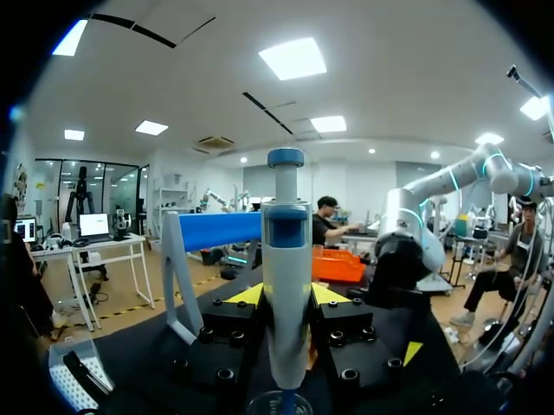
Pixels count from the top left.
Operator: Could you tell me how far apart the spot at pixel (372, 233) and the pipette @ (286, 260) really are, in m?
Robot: 2.239 m
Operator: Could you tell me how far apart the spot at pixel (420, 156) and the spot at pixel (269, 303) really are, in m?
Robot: 5.463 m
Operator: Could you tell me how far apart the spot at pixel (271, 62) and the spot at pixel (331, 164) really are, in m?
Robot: 4.230 m
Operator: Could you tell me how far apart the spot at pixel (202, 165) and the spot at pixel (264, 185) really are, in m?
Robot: 2.147 m
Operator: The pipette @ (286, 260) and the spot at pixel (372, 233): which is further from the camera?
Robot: the spot at pixel (372, 233)
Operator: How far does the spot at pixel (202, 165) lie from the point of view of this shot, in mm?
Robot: 5112 mm
